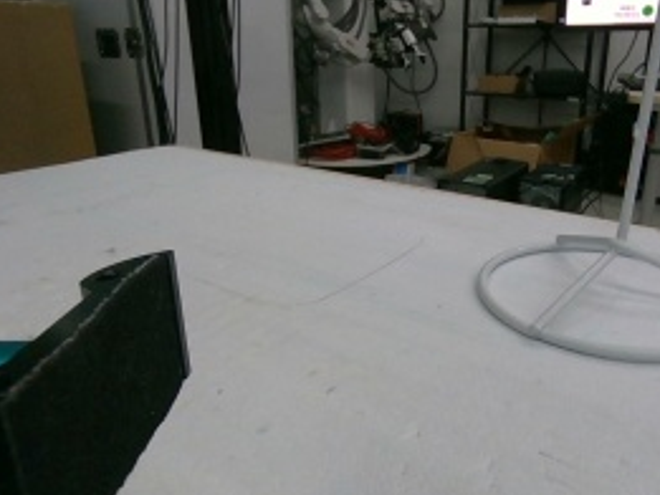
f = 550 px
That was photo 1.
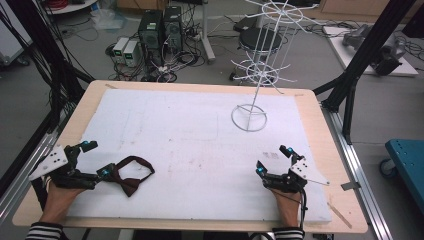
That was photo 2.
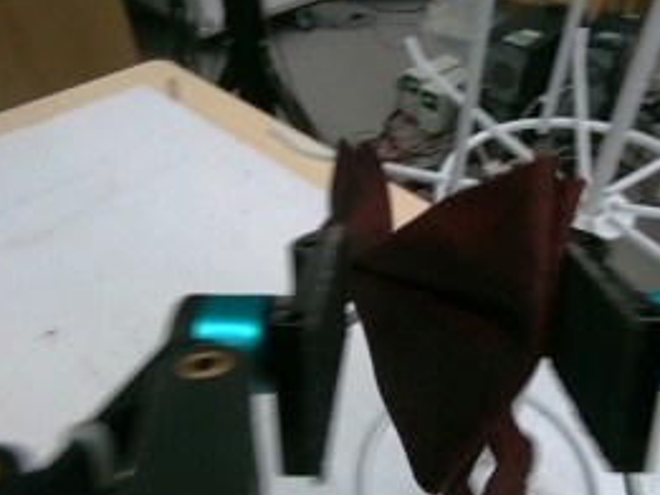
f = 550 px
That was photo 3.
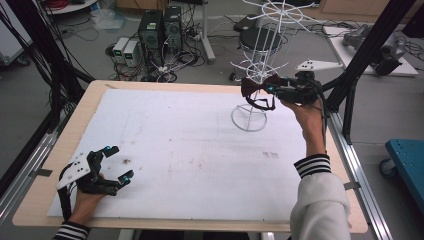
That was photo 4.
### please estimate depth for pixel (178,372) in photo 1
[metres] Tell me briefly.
It's 0.10 m away.

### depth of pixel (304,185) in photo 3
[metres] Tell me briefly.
That's 0.53 m.

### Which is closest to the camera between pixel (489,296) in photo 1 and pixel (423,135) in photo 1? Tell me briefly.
Pixel (489,296) in photo 1 is closest.

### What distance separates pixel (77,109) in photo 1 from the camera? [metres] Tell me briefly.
I'd estimate 2.00 m.

